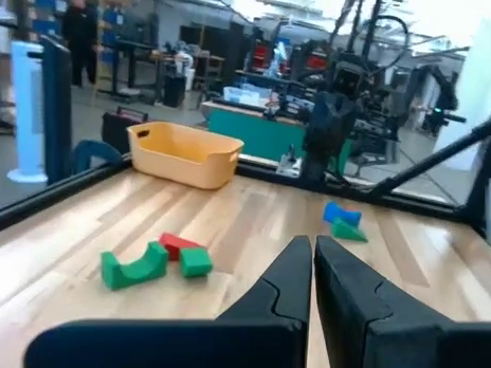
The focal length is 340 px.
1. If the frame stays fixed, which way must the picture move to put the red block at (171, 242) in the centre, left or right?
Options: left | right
right
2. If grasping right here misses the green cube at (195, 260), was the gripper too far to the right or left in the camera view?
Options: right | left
right
